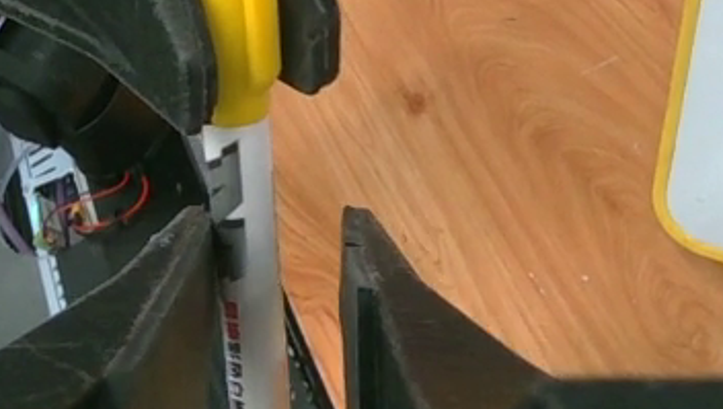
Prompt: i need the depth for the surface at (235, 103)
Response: 4.7 in or so.

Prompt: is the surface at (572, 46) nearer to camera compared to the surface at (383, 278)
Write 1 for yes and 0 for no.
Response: 0

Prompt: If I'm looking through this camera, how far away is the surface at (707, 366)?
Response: I'd say 15.9 in.

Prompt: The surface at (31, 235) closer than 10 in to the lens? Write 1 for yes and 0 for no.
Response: 0

